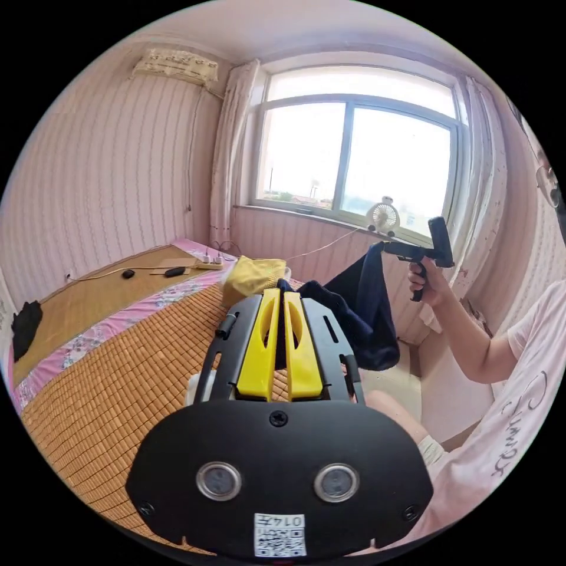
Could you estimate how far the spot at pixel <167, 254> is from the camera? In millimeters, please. 1160 millimeters.
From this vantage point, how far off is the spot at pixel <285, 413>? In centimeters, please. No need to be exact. 5 centimeters.
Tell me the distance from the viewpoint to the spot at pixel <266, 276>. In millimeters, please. 632 millimeters.
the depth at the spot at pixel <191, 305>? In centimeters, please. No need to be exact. 71 centimeters.
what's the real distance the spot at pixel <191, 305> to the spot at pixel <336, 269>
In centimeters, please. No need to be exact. 106 centimeters.
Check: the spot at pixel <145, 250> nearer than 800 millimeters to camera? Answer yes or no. No.
